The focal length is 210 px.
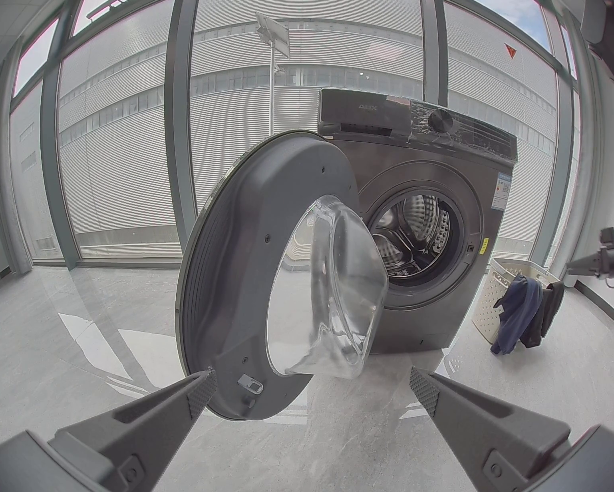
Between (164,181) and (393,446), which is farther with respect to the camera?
(164,181)

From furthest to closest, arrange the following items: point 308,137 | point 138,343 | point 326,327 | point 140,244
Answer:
point 140,244
point 138,343
point 308,137
point 326,327

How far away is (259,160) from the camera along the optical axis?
18.0 centimetres

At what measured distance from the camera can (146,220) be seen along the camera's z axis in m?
1.291

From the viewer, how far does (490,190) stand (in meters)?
0.473

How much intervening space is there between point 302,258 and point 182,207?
1.217 meters

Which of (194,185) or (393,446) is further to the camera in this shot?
(194,185)

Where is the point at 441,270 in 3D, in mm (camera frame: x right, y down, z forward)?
(435, 70, 594)

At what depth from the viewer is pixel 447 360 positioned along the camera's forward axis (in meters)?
0.667

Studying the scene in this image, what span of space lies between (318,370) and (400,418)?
525 mm

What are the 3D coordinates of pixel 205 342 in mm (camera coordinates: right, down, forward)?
(-85, 79, 150)

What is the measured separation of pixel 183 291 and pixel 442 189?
1.998 ft

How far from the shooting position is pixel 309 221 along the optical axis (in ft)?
0.797

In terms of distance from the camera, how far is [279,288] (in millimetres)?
213

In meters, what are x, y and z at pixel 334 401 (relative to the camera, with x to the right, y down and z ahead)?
(0.088, 0.491, 0.547)

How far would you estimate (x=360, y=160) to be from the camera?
0.475m

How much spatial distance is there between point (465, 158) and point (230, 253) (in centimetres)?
60.8

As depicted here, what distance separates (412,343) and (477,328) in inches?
19.29

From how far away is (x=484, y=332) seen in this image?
0.761 meters

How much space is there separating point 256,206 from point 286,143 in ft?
0.289

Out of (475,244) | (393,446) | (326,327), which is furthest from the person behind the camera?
(475,244)

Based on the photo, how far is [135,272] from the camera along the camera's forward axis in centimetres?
128.0

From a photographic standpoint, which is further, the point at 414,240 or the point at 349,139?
the point at 414,240
